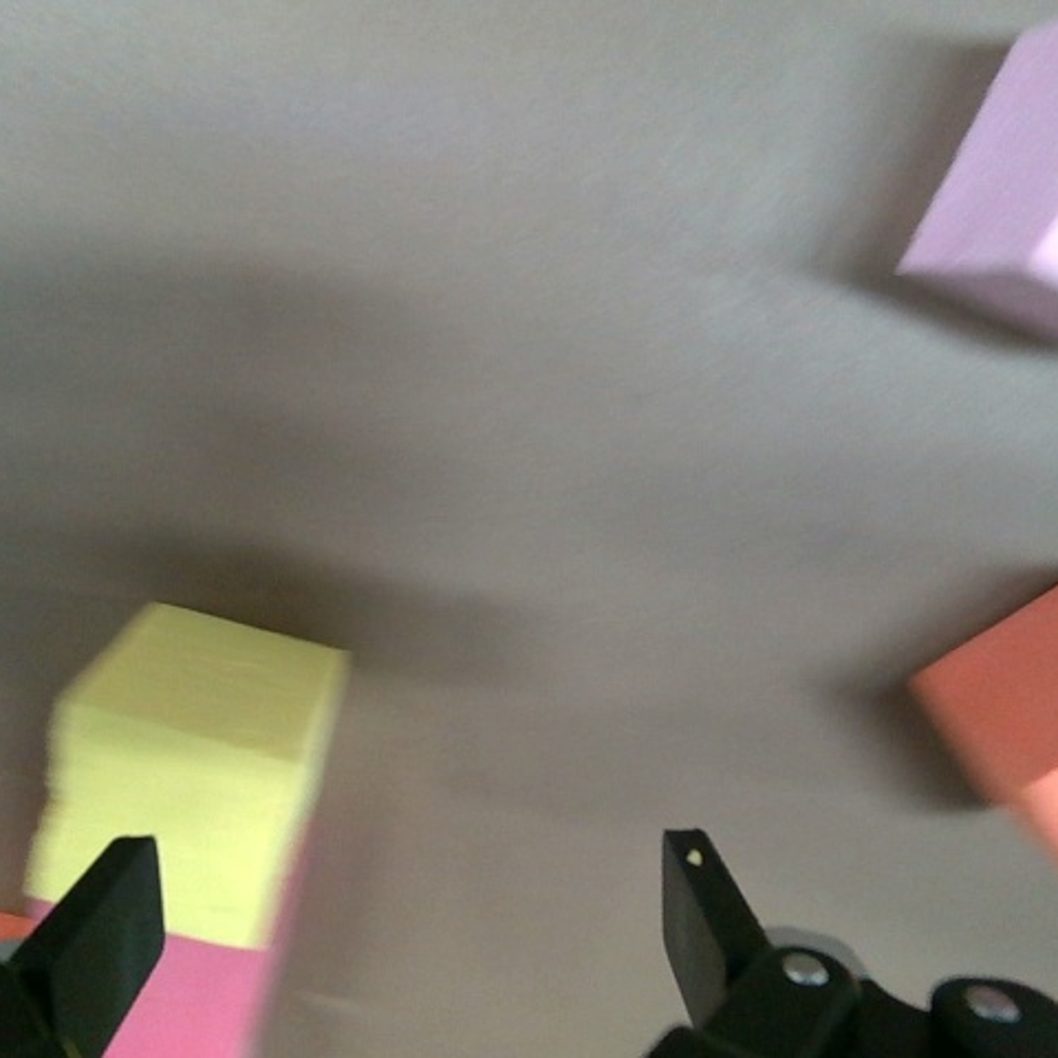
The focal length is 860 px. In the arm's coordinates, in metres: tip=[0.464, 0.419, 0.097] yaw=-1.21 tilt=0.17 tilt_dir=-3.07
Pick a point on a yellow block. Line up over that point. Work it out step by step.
Yellow block: pixel (190, 761)
Going straight down, the gripper lands at: (447, 637)
Offset right in the picture: about -0.055 m
Offset up in the picture: about -0.003 m
Picture right, in the arm's axes = (cos(yaw), sin(yaw)) = (cos(-1.21), sin(-1.21)) = (0.353, -0.936)
Picture up, in the arm's axes = (-sin(yaw), cos(yaw)) = (0.936, 0.353)
Move = offset right * picture right + offset up * picture up = -0.055 * (0.353, -0.936) + (-0.003) * (0.936, 0.353) = (-0.022, 0.050) m
Goal = tip + move = (0.464, 0.419) + (-0.022, 0.050) = (0.442, 0.469) m
Distance to move = sqrt((-0.022)^2 + 0.050^2) = 0.055 m
Already lined up (within 0.02 m)? 0.055 >= 0.02, so no
